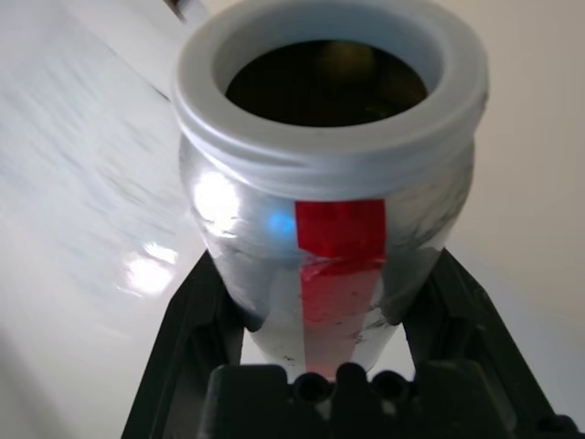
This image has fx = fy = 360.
distance between the spot at (321, 317) and the spot at (330, 334) (cm) = 0.9
depth at the spot at (303, 292) (cm) = 6.7
d(the spot at (303, 292), the spot at (322, 323)) (cm) = 1.3
